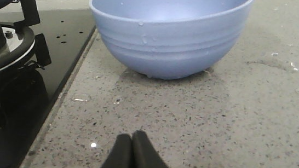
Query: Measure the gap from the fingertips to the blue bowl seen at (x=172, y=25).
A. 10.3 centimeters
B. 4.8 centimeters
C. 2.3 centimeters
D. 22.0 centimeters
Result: A
